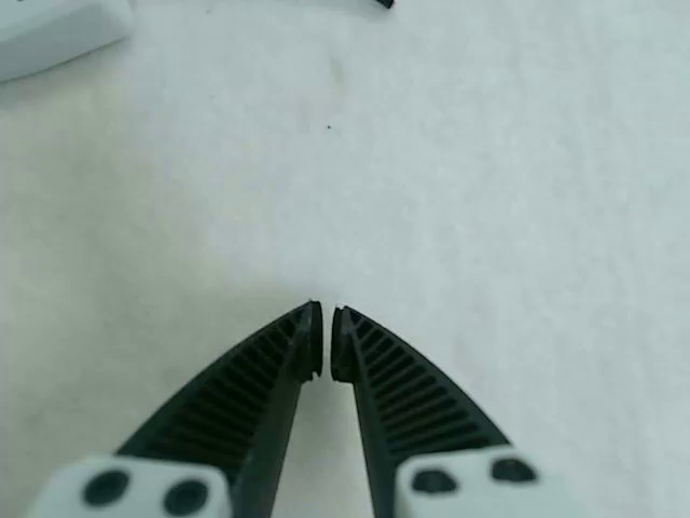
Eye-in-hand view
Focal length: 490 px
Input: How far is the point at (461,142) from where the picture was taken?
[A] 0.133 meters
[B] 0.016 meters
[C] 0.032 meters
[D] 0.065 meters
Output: [A] 0.133 meters
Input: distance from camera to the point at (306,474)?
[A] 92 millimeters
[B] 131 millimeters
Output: [B] 131 millimeters
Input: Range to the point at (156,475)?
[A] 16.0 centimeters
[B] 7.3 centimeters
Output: [B] 7.3 centimeters
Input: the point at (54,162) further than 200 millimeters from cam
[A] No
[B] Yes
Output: [A] No
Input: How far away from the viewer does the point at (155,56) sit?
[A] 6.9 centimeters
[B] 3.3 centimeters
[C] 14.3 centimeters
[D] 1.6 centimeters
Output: [C] 14.3 centimeters
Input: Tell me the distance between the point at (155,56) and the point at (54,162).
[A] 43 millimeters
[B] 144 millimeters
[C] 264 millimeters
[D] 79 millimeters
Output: [A] 43 millimeters
